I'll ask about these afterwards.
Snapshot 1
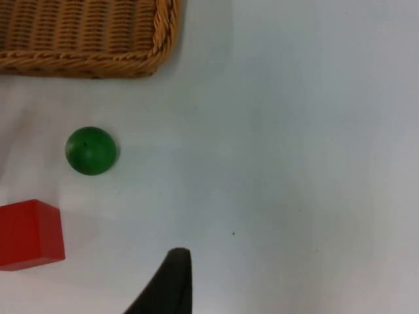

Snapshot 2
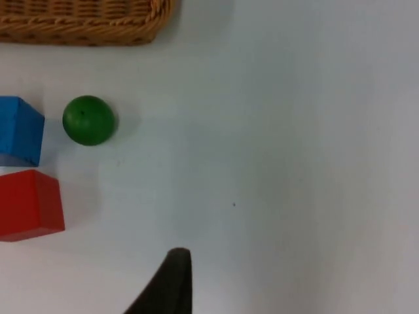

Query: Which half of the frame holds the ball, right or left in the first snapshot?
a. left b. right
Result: a.
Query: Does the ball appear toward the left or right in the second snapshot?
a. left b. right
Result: a.
